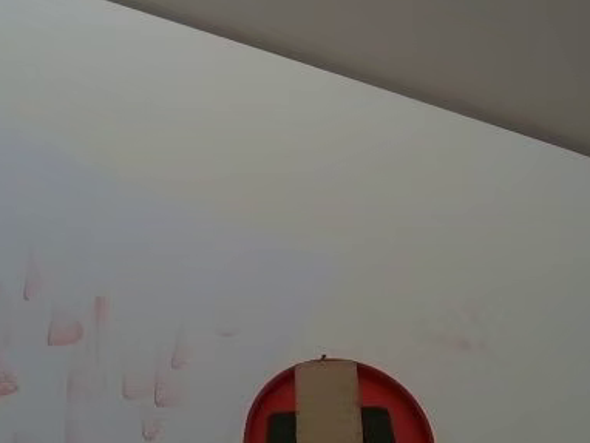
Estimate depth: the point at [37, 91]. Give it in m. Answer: 0.351m
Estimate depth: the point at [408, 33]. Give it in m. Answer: 0.404m
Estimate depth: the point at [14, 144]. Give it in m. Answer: 0.314m
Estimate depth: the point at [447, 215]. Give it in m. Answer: 0.323m
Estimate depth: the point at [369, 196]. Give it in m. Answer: 0.324m
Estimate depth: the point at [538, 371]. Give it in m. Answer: 0.255m
